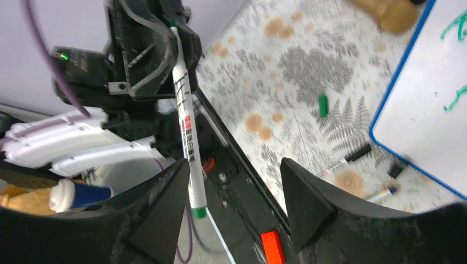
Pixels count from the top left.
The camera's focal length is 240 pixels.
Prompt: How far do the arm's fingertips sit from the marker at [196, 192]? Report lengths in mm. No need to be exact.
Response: 32 mm

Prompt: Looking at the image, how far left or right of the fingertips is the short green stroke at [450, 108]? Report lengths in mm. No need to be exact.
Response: right: 221 mm

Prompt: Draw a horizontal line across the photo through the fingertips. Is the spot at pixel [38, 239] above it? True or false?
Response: false

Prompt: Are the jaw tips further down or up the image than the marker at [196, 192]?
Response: up

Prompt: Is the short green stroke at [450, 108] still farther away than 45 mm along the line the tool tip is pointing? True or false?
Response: true

